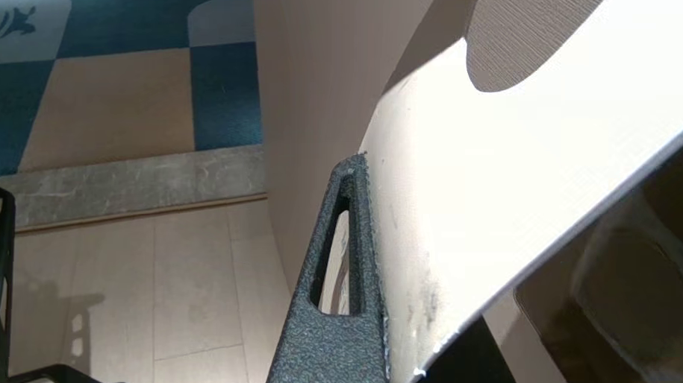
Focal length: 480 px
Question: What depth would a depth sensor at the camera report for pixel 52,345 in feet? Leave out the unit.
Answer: 3.5

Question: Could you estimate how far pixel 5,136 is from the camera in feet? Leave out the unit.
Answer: 5.1

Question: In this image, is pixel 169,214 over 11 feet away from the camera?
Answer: Nope.

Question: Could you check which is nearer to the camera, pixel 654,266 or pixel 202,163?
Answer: pixel 654,266

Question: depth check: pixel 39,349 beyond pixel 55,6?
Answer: Nope.

